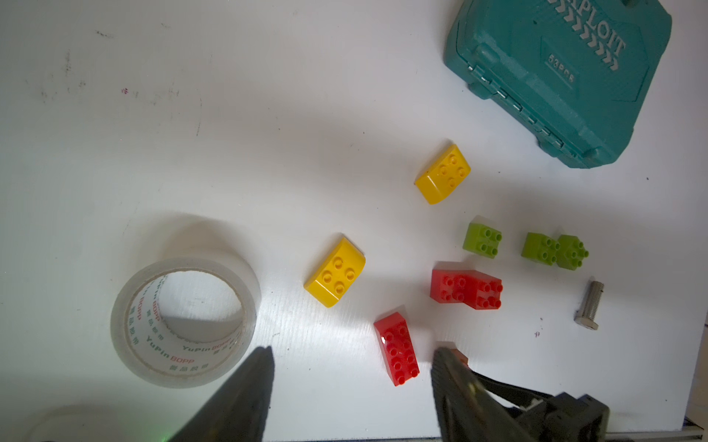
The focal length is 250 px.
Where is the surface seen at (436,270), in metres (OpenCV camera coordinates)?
(0.097, 0.054, 0.290)

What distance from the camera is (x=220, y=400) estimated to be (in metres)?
0.067

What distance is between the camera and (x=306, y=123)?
240 mm

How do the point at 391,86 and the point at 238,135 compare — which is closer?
the point at 238,135

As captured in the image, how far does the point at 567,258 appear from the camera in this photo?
321 mm

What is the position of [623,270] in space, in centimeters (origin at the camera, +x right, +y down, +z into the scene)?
(41.7, 7.2, 38.1)

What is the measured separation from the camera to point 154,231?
211 mm

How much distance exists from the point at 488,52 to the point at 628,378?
0.534m

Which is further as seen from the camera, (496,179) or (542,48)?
(496,179)

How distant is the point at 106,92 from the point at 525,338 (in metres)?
0.516

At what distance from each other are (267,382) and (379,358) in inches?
8.46

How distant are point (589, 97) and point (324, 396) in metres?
0.415

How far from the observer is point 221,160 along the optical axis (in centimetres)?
22.2

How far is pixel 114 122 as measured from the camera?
0.199 m

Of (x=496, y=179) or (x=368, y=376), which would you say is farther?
(x=496, y=179)

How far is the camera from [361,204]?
26.0 cm

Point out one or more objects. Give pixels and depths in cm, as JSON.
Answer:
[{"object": "table", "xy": [192, 115], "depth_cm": 21.4}, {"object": "single brick", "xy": [482, 242], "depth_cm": 28.1}, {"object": "teal case", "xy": [555, 76], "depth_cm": 25.2}, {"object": "tape roll", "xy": [122, 328], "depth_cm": 16.9}, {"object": "bolt", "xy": [590, 304], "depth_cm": 35.2}]

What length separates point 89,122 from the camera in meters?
0.195
